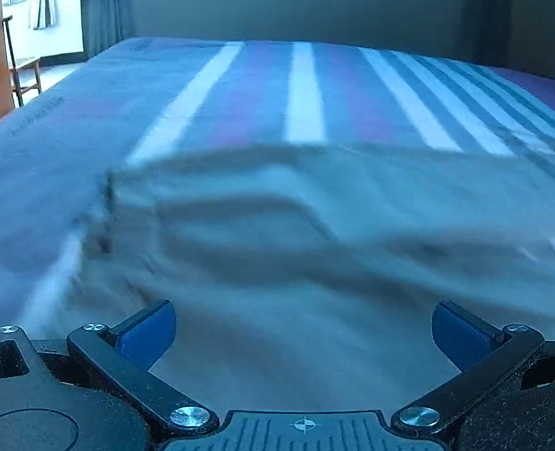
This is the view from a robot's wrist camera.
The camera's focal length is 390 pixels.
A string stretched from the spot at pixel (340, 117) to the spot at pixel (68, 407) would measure 617 mm.
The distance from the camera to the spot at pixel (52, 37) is 2874 mm.
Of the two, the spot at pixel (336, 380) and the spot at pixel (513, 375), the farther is the spot at pixel (336, 380).
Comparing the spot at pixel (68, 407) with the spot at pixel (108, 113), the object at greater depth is the spot at pixel (108, 113).
